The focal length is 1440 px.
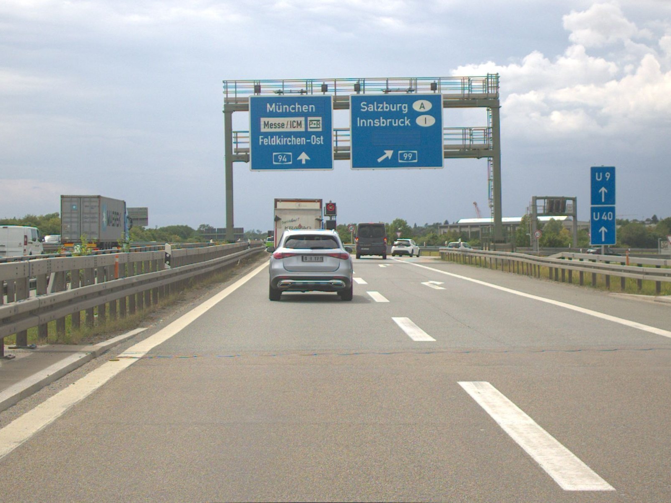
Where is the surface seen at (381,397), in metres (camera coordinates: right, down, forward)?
(0.41, 1.31, 12.97)

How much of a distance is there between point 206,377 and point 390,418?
3.50m

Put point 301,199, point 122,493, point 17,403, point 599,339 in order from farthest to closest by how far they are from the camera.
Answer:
1. point 301,199
2. point 599,339
3. point 17,403
4. point 122,493

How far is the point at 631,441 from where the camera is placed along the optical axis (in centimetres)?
1049

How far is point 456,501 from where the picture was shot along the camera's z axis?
319 inches

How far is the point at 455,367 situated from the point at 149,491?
7.89 metres

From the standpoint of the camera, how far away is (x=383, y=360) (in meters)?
16.9

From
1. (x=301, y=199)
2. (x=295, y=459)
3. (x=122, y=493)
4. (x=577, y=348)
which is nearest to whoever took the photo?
(x=122, y=493)

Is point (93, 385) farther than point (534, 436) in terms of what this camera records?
Yes

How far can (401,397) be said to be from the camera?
42.7 ft

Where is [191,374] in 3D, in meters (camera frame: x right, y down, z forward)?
(-1.51, 1.28, 15.05)

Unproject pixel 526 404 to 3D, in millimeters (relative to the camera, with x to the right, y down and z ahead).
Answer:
(1669, 1331, 12611)

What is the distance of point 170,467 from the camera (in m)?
9.11

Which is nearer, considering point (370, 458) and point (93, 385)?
point (370, 458)

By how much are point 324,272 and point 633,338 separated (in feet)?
37.7

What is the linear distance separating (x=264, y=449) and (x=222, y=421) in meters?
1.57

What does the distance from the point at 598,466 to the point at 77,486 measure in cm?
336

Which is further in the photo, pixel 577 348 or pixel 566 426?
pixel 577 348

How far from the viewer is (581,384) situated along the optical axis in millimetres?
14284

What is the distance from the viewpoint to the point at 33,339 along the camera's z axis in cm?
1725

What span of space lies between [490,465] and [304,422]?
2.32 metres

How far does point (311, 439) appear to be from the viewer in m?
10.5

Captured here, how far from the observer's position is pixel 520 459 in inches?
379
